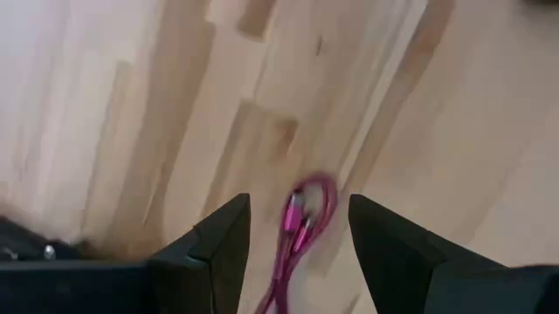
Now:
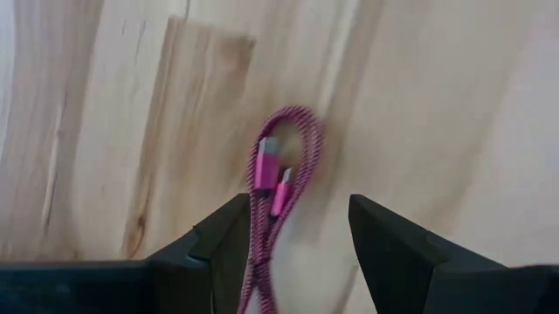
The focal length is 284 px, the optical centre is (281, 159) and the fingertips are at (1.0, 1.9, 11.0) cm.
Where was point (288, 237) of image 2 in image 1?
[304, 268]
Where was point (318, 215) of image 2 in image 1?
[330, 255]
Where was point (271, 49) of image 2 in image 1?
[310, 130]
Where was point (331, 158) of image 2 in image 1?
[344, 215]
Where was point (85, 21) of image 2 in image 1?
[187, 99]
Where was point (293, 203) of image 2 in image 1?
[310, 243]
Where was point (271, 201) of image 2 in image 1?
[294, 240]
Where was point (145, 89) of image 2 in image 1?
[218, 150]
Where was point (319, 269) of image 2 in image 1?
[326, 296]
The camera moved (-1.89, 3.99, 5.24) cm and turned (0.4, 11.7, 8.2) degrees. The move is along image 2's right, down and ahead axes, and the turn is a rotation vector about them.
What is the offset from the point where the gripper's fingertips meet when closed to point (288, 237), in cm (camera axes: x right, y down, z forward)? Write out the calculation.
Same point in image 1: (304, 268)
Lens distortion: small
With the camera's turn undone = (304, 268) rotated by (-0.4, -11.7, -8.2) degrees = (262, 270)
Shift in y = 270 - 237 = 33 px
Pixels from centre = 270 - 159 = 111 px
Depth = (focal length · move down - pixels from centre · move ahead) / shift = (284 · 3.99 - 111 · 5.24) / 33 = (1133.16 - 581.64) / 33 = 551.52 / 33 = 16.7 cm
Right of the camera = (x - centre x) · depth / focal length = (288 - 281) · 16.7 / 284 = 0.4 cm
Down from the camera = (y - centre y) · depth / focal length = (237 - 159) · 16.7 / 284 = 4.6 cm
From the fingertips = (right, down, depth) - fingertips = (0.4, 4.6, 16.7) - (1.0, 1.9, 11.0) = (-0.6, 2.7, 5.7) cm
Is that point where the fingertips would close? no
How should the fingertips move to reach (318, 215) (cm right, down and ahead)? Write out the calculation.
Same point in image 1: (330, 255)
Lens distortion: small
With the camera's turn undone = (330, 255) rotated by (-0.4, -11.7, -8.2) degrees = (285, 252)
Shift in y = 252 - 215 = 37 px
Pixels from centre = 252 - 159 = 93 px
Depth = (focal length · move down - pixels from centre · move ahead) / shift = (284 · 3.99 - 93 · 5.24) / 37 = (1133.16 - 487.32) / 37 = 645.84 / 37 = 17.5 cm
Right of the camera = (x - centre x) · depth / focal length = (318 - 281) · 17.5 / 284 = 2.3 cm
Down from the camera = (y - centre y) · depth / focal length = (215 - 159) · 17.5 / 284 = 3.5 cm
From the fingertips = (right, down, depth) - fingertips = (2.3, 3.5, 17.5) - (1.0, 1.9, 11.0) = (1.3, 1.6, 6.5) cm
Is that point where the fingertips would close? no
